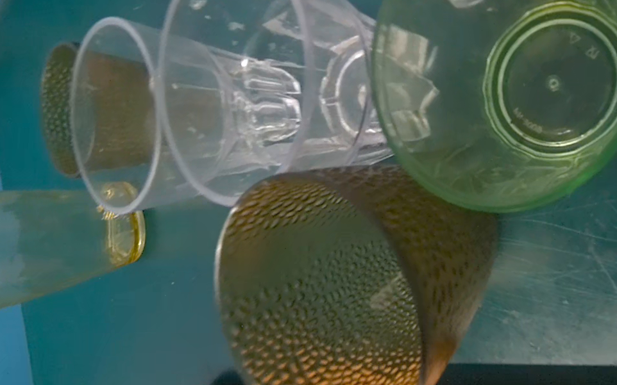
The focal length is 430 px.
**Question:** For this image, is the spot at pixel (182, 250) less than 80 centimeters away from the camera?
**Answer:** Yep.

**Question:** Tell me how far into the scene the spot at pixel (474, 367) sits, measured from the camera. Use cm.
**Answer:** Approx. 19.5 centimeters.

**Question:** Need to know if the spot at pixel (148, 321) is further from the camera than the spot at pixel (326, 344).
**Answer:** Yep.

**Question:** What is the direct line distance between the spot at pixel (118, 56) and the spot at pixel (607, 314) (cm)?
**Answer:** Approx. 24.7 centimeters.

